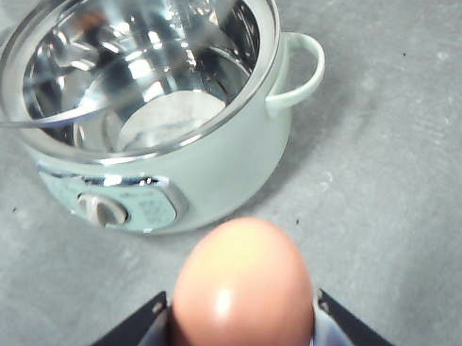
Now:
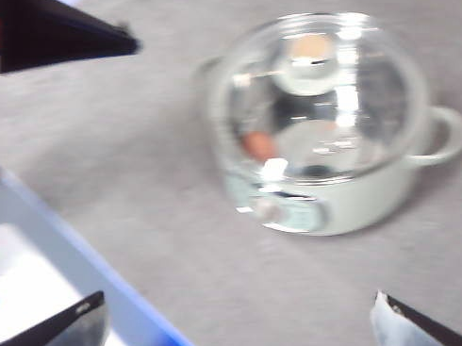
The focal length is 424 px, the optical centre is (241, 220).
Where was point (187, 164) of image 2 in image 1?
[14, 178]
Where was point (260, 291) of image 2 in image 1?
hidden
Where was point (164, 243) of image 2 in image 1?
out of view
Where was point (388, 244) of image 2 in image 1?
[277, 221]
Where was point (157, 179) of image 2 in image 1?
out of view
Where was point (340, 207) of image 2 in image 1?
[194, 185]
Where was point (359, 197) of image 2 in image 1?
[213, 165]
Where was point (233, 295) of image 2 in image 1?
[92, 335]
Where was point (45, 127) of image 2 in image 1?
out of view
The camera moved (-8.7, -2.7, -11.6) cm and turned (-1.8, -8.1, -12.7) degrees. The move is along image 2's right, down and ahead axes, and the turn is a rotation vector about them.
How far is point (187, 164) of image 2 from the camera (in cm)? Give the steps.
Same point in image 1: (14, 178)
Lens distortion: small
With the camera's turn undone = (14, 178) rotated by (1.8, 8.1, 12.7) degrees = (100, 128)
Shift in x = 100 − 187 = -87 px
Pixels from centre = 100 − 241 = -141 px
Depth = (focal length × move right − pixels from centre × move ahead) / shift = (424 × (-8.7) − (-141) × (-11.6)) / (-87) = (-3688.8 − 1635.6) / (-87) = -5324.4 / (-87) = 61.2 cm
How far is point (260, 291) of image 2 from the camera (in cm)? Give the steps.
Same point in image 1: hidden, so can't triangulate
Estimated depth ≈ 51.2 cm
